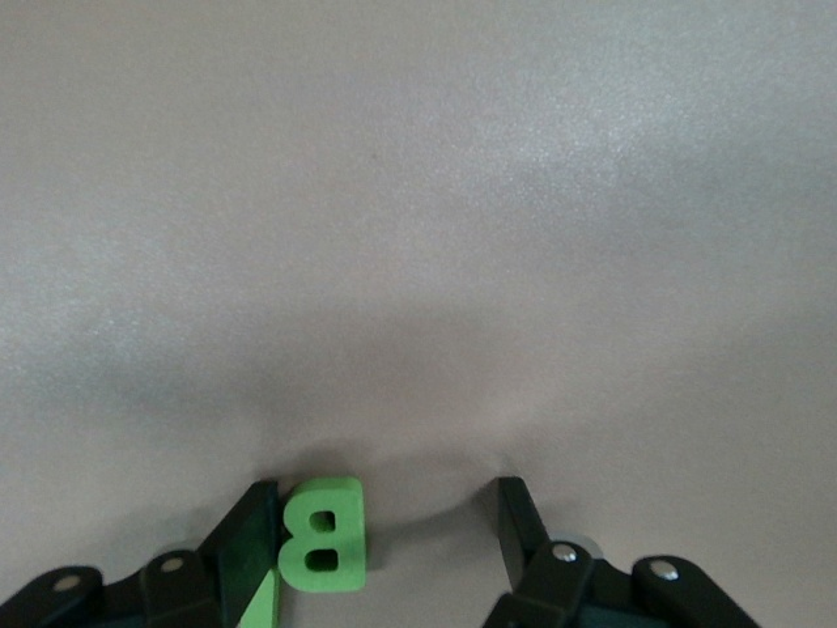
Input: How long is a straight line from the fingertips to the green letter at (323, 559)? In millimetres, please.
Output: approx. 27 mm
